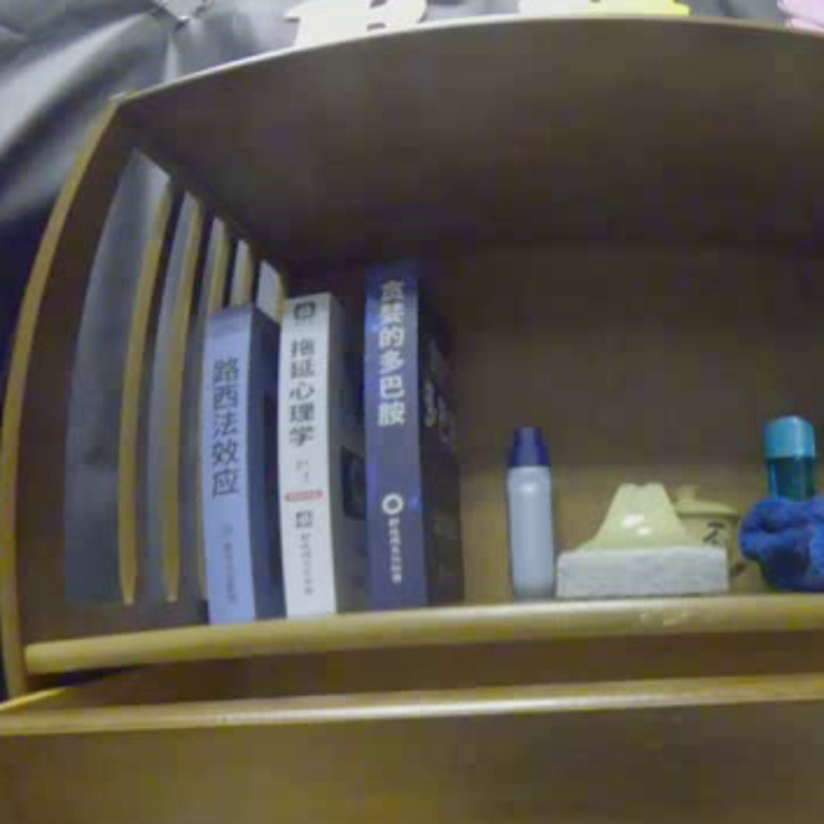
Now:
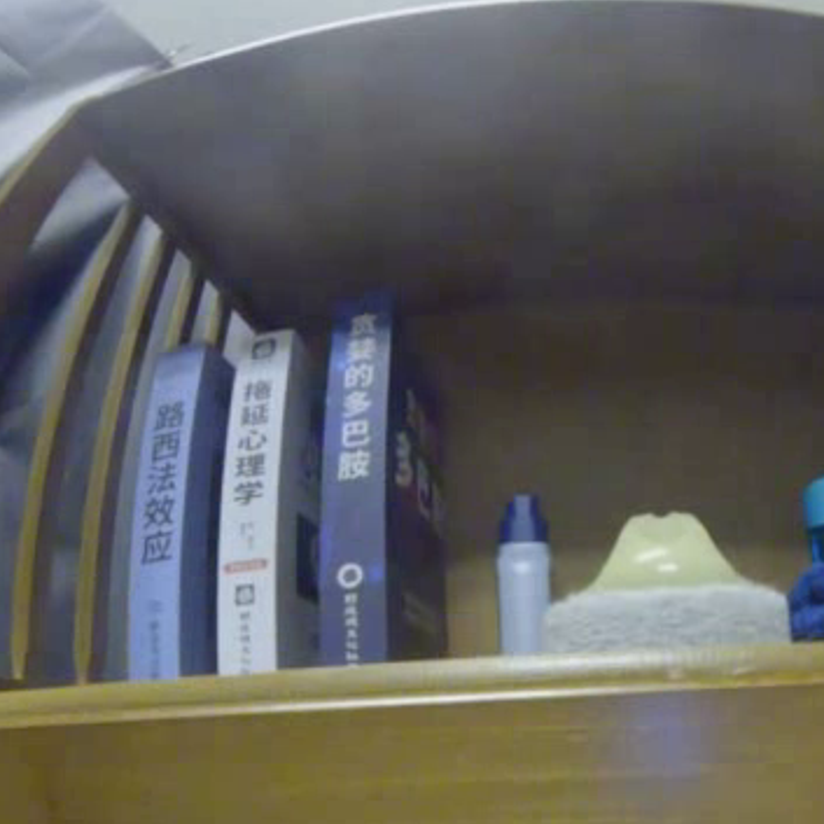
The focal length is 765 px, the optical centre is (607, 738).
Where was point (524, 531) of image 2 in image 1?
[529, 457]
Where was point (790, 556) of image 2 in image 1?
[754, 475]
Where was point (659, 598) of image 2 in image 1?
[636, 556]
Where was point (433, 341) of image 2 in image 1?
[445, 283]
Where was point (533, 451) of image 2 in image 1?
[536, 380]
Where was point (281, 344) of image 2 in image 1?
[319, 306]
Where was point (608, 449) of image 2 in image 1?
[602, 379]
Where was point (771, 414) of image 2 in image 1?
[749, 351]
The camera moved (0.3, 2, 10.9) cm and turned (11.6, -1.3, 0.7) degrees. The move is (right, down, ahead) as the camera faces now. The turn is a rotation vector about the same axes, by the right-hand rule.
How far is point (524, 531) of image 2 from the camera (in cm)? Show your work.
In image 1: (529, 457)
Lens distortion: too large to triangulate
Depth by eye ~ 43.0 cm
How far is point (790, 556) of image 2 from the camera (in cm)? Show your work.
In image 1: (754, 475)
Lens distortion: too large to triangulate
Depth by eye ~ 51.9 cm
